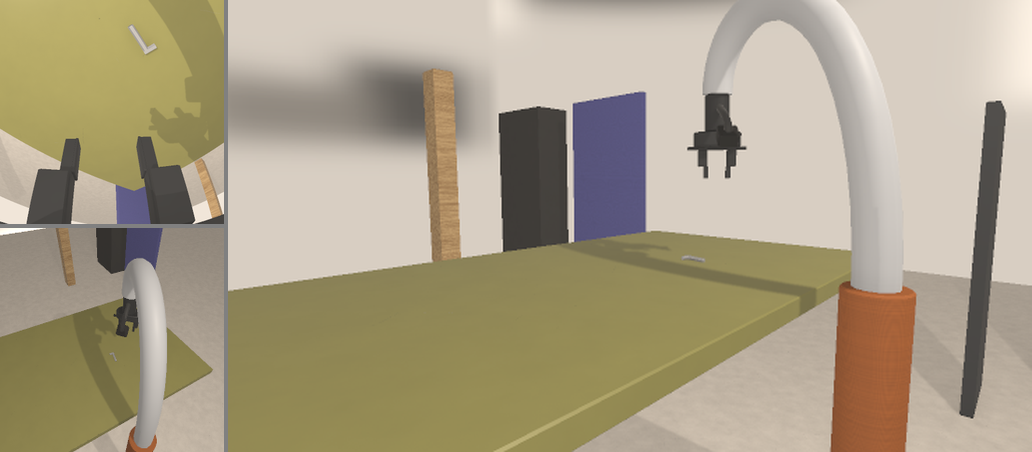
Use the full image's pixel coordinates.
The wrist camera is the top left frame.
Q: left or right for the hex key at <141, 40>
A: Right
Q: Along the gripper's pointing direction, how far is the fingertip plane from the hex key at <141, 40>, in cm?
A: 15.5 cm
